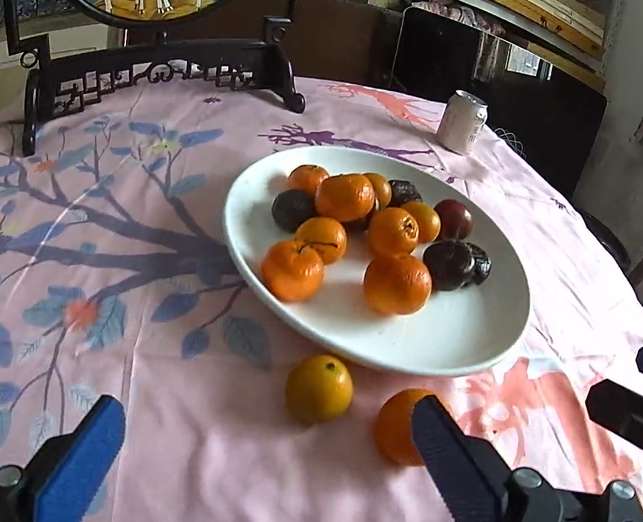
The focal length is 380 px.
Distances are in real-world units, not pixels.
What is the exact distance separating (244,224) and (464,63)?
1.174 metres

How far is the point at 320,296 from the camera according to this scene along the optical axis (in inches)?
10.30

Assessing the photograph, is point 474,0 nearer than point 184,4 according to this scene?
No

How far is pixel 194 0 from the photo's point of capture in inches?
16.00

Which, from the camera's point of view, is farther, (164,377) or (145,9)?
(145,9)

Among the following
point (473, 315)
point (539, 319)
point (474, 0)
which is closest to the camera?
point (473, 315)

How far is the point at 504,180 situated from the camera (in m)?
0.504

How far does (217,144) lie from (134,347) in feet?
0.853

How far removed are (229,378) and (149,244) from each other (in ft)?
0.422

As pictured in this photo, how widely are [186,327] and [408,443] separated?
147mm

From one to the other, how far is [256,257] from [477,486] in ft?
0.703

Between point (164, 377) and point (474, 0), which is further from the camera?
point (474, 0)

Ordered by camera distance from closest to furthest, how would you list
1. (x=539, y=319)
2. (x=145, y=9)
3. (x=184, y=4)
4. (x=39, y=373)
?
(x=39, y=373) → (x=539, y=319) → (x=145, y=9) → (x=184, y=4)

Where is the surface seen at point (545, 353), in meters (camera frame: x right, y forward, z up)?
(0.193, 0.280, -0.073)

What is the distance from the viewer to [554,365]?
27.3 cm

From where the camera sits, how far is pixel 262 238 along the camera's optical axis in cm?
28.5

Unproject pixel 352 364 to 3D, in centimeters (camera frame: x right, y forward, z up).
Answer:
(2.0, 23.3, -6.4)

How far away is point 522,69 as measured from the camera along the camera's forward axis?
1121 millimetres

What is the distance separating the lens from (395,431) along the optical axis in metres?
0.178

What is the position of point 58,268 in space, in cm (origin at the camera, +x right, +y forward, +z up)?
(-19.0, 23.2, -0.2)

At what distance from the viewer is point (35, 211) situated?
0.894ft

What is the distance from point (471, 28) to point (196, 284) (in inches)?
49.46

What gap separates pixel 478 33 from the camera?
104.0 centimetres
